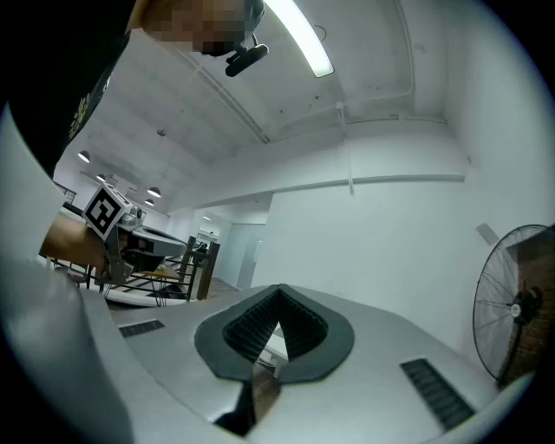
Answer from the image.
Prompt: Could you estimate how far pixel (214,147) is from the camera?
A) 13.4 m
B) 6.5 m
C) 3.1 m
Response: C)

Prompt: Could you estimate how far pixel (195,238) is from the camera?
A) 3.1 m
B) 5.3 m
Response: A)

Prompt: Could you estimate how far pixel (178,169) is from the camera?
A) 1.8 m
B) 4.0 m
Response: B)

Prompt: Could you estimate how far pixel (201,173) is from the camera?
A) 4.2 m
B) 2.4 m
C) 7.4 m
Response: A)

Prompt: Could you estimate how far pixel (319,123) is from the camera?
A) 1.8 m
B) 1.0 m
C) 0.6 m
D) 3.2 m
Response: A)

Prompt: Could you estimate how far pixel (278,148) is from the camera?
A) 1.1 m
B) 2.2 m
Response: B)

